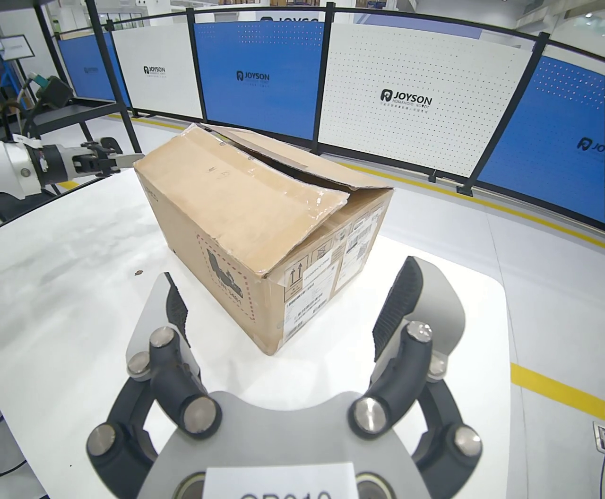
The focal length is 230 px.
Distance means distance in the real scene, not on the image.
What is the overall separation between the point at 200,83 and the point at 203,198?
124.60 inches

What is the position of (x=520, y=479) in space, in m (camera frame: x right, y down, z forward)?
(0.729, 0.725, 0.628)

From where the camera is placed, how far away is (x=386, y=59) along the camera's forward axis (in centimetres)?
173.5

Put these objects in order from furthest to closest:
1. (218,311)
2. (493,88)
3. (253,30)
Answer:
(253,30) > (493,88) > (218,311)

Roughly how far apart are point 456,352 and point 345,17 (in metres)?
2.495

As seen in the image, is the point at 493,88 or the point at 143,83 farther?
the point at 143,83

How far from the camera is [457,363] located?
1.002 feet

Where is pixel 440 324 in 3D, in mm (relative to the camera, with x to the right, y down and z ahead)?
(52, 26, 80)

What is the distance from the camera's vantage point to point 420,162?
207.9 centimetres

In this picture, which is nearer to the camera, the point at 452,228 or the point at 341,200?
the point at 341,200

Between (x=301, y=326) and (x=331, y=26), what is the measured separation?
8.185 feet

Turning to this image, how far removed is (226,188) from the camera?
0.260 meters

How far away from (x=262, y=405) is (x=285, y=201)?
234mm

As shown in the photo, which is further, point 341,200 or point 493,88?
point 493,88

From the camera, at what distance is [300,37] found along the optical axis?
190.5cm

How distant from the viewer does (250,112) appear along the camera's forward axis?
8.341 feet

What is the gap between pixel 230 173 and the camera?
0.273 m

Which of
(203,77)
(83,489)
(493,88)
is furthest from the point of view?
(203,77)

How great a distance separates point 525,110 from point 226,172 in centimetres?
240.3

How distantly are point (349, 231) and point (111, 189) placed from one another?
672 millimetres

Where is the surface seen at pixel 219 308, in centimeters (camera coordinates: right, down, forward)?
(-11.7, 8.7, 35.1)

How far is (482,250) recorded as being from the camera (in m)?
1.421

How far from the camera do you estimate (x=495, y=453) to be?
233 mm
